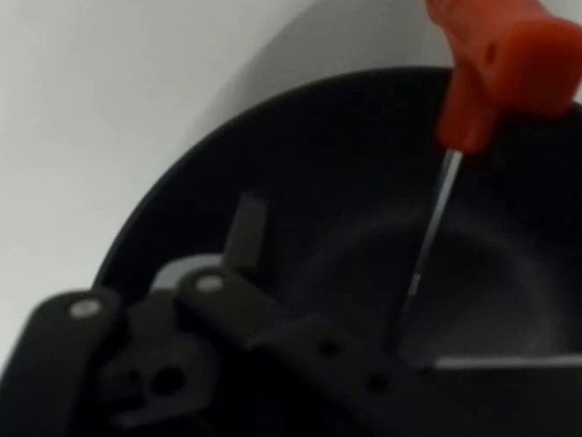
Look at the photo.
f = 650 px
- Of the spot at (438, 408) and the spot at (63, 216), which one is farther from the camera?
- the spot at (63, 216)
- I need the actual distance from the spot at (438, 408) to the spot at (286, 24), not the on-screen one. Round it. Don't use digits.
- eighteen centimetres
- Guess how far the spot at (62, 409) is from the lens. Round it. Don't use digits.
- nine centimetres
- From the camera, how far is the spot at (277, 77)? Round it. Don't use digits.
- twenty-three centimetres
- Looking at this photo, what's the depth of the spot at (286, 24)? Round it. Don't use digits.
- twenty-two centimetres
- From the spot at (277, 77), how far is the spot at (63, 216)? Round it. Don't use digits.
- twelve centimetres
